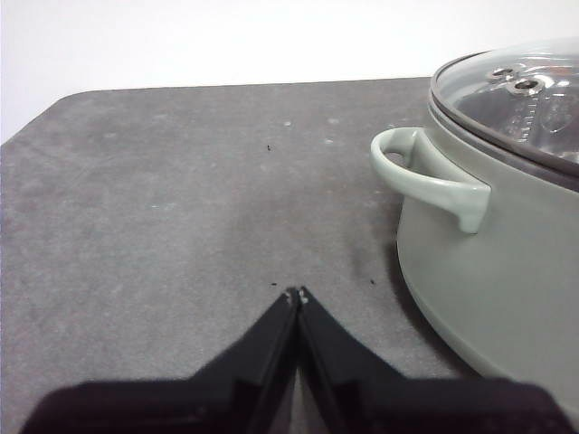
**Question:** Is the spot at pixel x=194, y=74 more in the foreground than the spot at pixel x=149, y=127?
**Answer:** no

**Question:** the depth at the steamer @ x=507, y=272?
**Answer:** 18.1 centimetres

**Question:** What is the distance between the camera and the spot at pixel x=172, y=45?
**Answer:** 69.4 centimetres

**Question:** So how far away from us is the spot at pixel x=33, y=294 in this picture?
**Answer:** 30.1 centimetres

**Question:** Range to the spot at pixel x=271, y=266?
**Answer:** 32.4 centimetres

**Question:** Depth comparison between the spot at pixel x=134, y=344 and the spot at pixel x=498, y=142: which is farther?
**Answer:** the spot at pixel x=134, y=344

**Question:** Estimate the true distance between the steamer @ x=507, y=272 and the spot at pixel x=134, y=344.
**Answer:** 22.0 centimetres

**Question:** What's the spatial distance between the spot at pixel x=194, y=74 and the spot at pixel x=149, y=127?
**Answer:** 19.8 centimetres

